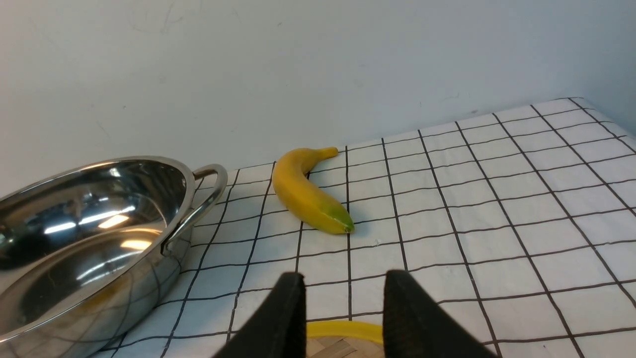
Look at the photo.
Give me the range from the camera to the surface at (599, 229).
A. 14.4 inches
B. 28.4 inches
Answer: A.
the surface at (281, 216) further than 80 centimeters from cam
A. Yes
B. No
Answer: B.
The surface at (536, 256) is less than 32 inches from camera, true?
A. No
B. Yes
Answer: B.
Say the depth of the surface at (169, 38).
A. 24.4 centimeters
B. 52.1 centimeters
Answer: B.
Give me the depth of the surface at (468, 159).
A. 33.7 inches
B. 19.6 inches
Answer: B.
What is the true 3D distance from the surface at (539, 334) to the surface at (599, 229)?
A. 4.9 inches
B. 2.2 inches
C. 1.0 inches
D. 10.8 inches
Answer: A.
